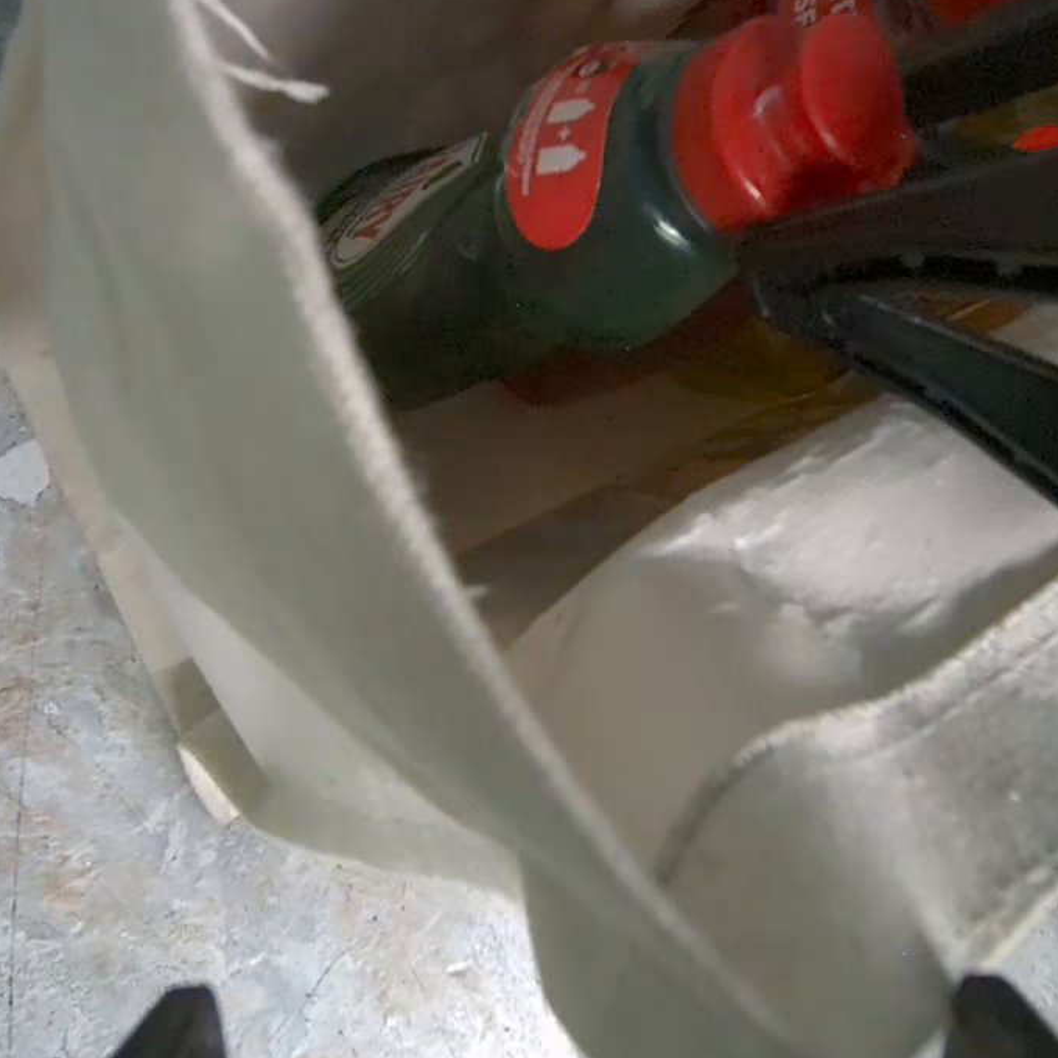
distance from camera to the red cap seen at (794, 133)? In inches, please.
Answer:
Roughly 6.2 in.
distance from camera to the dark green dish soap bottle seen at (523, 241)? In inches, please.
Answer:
Roughly 7.5 in.
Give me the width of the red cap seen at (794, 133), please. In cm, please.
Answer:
Roughly 3.5 cm.
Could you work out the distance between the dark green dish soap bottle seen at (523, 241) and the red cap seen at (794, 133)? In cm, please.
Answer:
Roughly 5.6 cm.
